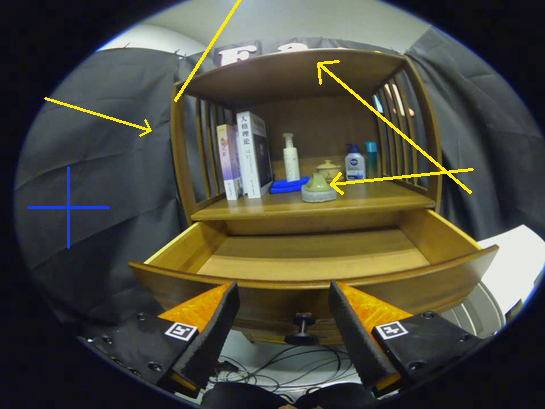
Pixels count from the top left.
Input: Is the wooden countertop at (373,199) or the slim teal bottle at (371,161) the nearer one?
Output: The wooden countertop.
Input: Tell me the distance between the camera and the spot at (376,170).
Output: 49.4 cm.
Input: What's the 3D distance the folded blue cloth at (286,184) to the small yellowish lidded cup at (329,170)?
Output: 13.6 cm.
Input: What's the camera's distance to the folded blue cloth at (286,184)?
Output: 51.8 cm.
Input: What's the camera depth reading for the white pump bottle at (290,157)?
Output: 55.5 cm.
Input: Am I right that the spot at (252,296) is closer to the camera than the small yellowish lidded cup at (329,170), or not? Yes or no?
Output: Yes.
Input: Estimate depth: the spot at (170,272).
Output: 18.2 cm.
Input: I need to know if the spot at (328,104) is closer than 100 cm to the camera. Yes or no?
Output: Yes.
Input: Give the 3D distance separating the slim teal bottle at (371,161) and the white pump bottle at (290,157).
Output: 24.8 cm.
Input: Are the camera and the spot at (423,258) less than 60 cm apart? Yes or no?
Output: Yes.
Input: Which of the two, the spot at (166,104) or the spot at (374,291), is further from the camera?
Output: The spot at (166,104).
